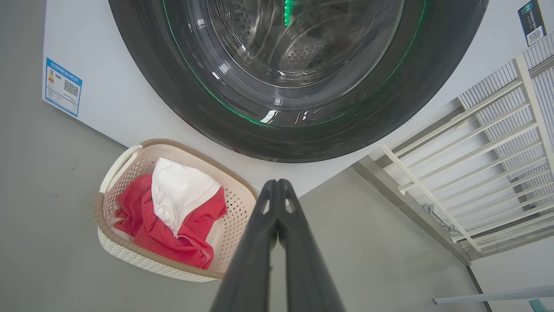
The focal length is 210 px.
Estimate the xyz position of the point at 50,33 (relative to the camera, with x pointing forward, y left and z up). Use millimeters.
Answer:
(321, 371, 193)

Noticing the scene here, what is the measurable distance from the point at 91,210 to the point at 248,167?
12.30 inches

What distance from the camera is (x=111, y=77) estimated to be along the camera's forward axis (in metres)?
0.37

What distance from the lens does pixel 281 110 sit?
388 millimetres

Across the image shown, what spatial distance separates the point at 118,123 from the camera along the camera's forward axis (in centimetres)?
43.4

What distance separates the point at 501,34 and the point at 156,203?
0.59 metres

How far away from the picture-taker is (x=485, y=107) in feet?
3.88

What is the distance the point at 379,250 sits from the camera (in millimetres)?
1044

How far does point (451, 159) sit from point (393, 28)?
5.346 feet

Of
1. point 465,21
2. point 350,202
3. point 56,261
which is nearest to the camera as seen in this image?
point 465,21

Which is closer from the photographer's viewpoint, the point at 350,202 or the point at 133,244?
the point at 133,244

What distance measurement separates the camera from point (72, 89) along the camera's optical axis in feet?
1.27

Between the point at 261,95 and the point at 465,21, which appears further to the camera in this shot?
the point at 261,95

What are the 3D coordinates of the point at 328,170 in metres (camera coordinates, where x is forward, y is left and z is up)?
(0.479, -0.116, -0.044)

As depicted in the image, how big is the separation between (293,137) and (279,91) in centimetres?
8.8

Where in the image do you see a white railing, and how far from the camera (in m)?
(489, 143), 1.325 m

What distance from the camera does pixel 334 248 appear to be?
0.81m

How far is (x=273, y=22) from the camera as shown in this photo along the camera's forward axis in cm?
34.2
